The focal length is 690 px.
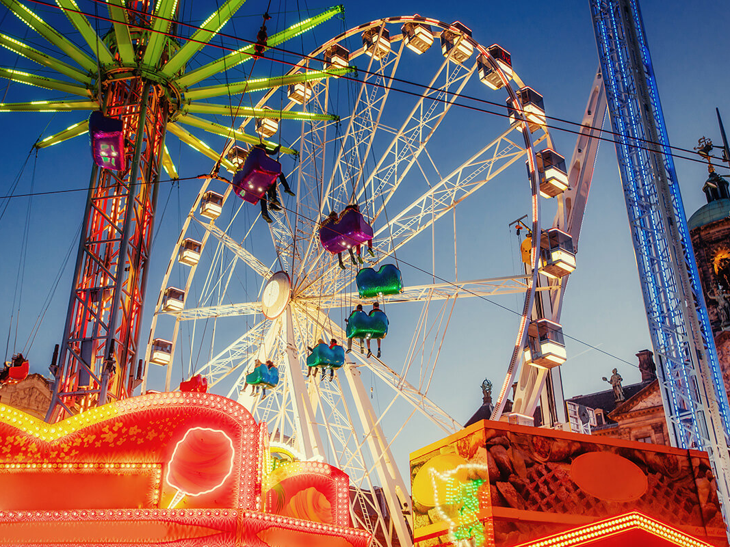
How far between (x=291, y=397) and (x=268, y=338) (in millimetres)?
2074

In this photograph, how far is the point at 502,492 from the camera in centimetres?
640

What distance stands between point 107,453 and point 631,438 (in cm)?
3095

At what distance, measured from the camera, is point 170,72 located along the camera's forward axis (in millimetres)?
12229

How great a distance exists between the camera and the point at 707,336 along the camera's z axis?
13.0 m

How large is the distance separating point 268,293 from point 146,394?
1122cm

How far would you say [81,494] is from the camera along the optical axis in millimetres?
6016

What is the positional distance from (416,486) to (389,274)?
6.17 meters

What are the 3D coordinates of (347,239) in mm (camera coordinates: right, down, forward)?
(-322, -611, 12484)

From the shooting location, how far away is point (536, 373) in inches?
553

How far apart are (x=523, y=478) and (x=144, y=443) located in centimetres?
352

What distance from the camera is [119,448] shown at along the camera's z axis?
6.22 metres

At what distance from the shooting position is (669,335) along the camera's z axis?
42.2ft

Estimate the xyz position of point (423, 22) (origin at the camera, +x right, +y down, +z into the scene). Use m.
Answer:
(1.45, -6.26, 17.28)

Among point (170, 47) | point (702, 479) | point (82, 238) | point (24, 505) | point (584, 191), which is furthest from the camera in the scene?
point (584, 191)

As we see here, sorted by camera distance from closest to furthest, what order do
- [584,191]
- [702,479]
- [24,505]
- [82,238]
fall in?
1. [24,505]
2. [702,479]
3. [82,238]
4. [584,191]

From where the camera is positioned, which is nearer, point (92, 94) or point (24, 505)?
point (24, 505)

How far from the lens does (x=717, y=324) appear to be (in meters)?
41.6

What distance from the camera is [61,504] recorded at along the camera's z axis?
5961 mm

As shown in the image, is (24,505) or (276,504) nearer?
(24,505)

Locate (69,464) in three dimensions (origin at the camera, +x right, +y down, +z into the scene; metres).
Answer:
(-2.61, 1.69, 6.09)

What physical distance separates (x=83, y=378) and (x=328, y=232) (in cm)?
485

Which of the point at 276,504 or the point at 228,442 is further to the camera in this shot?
the point at 276,504
